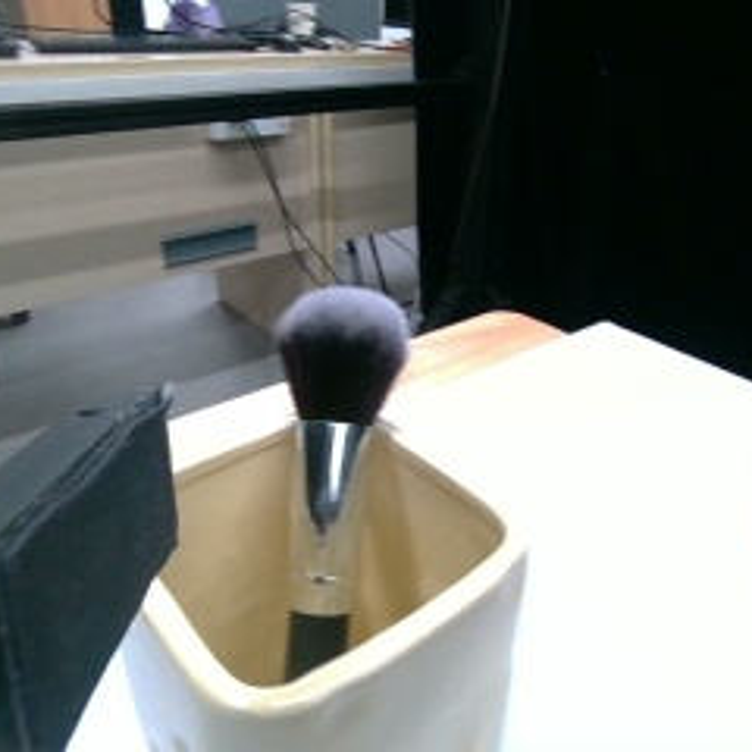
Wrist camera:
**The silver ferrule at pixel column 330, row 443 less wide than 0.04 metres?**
yep

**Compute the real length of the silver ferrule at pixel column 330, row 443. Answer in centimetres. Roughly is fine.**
5 centimetres

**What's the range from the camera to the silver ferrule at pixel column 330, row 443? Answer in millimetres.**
179 millimetres

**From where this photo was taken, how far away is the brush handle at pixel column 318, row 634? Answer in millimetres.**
184 millimetres

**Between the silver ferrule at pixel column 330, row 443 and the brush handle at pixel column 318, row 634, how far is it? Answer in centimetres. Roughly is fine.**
5 centimetres

